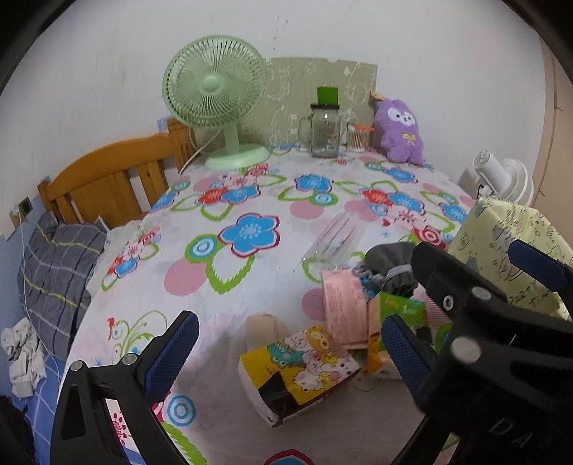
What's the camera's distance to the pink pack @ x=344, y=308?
19 centimeters
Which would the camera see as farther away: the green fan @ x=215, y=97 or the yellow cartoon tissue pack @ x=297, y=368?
The green fan
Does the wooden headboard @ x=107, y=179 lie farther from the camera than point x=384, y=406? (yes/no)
Yes
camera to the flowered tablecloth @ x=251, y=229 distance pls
30 centimeters
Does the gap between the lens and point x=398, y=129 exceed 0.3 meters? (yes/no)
Yes
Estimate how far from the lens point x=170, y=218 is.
33 centimeters
